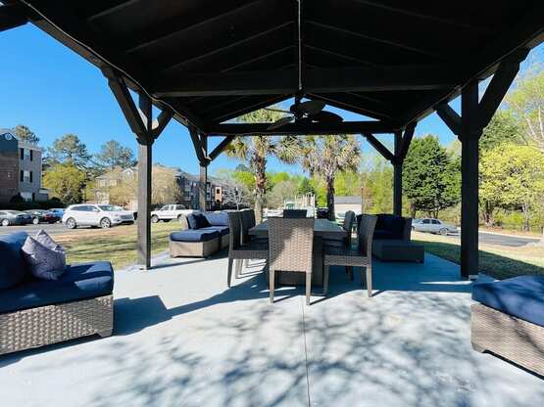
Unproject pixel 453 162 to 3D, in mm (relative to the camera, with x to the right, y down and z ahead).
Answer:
(14015, -3147, 21991)

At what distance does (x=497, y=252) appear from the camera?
7158 mm

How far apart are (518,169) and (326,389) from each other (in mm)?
20751

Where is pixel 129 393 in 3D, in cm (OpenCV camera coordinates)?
(-80, 107, 161)

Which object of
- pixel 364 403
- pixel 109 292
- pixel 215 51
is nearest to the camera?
pixel 364 403

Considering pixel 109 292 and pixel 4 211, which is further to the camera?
pixel 4 211

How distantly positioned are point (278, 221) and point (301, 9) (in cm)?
278

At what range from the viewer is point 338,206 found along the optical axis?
2355cm

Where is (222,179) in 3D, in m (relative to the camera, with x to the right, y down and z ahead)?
(-5.68, -2.79, 33.04)

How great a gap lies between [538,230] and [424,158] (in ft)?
28.0

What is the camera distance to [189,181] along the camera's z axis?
39645 millimetres

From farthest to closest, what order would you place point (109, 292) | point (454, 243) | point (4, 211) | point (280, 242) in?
point (4, 211), point (454, 243), point (280, 242), point (109, 292)

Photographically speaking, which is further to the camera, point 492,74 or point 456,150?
point 456,150

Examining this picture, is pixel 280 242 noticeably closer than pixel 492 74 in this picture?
Yes

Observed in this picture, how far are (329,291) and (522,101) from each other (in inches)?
510

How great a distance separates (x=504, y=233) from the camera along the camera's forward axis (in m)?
18.5

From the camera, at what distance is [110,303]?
7.57ft

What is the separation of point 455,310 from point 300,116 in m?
3.72

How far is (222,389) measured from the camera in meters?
1.64

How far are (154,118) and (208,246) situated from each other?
2487mm

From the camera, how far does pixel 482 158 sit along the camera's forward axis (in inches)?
704

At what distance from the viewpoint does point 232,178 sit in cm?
3112

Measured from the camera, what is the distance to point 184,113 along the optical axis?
5.99 metres
